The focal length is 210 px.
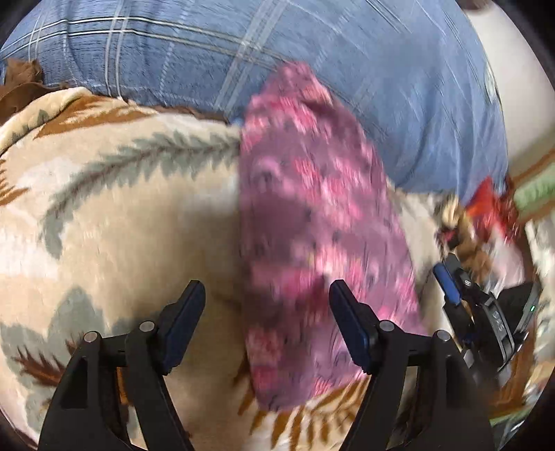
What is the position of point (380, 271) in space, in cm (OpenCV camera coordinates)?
(8.2, 3.2, 14.6)

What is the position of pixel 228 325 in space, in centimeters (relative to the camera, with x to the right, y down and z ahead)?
(-3.3, 7.0, 14.4)

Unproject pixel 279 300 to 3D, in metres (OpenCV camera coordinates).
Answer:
(0.004, 0.041, 0.120)

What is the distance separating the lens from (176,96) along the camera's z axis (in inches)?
7.33

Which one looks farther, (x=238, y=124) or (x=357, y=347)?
(x=238, y=124)

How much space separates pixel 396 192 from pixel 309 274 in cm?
35.9

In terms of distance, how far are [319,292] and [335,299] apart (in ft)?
0.07

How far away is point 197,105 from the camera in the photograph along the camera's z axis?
20.6 centimetres

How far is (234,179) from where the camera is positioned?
0.20 meters

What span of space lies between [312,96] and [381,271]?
17.7cm

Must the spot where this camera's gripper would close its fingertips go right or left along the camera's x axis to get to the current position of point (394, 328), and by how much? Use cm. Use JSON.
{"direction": "right", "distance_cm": 4.9}

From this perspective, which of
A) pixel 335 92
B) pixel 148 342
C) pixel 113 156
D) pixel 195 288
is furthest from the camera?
pixel 335 92

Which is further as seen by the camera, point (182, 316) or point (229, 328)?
point (229, 328)

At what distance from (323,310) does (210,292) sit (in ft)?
0.27

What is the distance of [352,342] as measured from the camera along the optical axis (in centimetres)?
7.8

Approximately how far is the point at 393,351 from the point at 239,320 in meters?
0.12

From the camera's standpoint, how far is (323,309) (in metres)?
0.12

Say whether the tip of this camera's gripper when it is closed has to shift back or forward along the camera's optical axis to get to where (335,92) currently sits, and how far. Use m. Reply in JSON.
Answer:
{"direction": "forward", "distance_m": 0.086}

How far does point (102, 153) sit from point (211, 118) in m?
0.13

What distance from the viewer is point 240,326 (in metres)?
0.15

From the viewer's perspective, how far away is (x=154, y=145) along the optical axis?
6.40 inches

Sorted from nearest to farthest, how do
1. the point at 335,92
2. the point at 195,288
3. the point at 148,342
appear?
the point at 148,342 < the point at 195,288 < the point at 335,92

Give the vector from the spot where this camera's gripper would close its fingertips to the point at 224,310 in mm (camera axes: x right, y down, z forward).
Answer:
(-35, 24, 17)

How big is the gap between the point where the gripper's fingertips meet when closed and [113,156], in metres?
0.17

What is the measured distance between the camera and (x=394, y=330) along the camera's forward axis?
0.221ft

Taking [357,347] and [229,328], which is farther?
[229,328]

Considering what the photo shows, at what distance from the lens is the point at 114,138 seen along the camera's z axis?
13.9 cm
